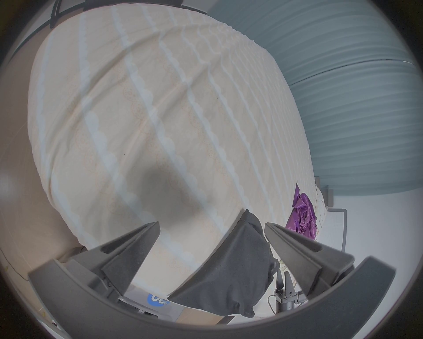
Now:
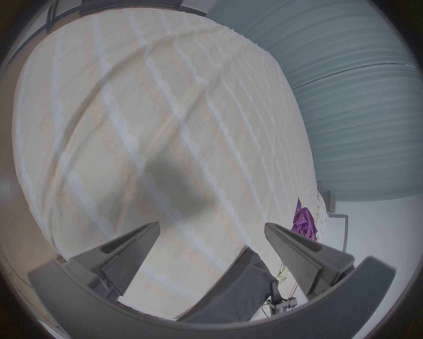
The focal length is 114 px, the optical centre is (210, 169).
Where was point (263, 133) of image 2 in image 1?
[259, 112]
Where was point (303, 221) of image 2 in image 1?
[302, 204]
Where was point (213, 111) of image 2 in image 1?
[214, 85]
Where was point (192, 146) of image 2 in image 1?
[196, 107]
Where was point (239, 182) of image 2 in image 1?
[238, 147]
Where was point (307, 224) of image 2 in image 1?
[306, 207]
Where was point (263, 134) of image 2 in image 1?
[259, 114]
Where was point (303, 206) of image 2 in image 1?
[301, 191]
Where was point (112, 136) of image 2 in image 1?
[131, 89]
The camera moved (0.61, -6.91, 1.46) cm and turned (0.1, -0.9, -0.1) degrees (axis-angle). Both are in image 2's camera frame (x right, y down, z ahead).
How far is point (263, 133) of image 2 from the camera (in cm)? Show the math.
In image 1: (259, 112)
Lens distortion: too large to triangulate
Depth ≈ 28.5 cm
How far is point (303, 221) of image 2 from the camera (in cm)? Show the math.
In image 1: (302, 204)
Lens distortion: too large to triangulate
Depth ≈ 38.5 cm
